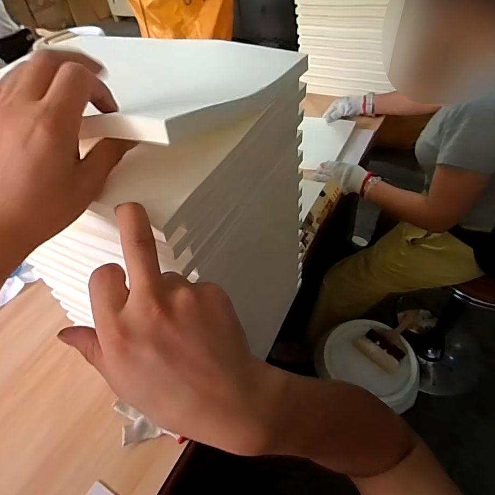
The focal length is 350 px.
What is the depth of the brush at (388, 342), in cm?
101.4
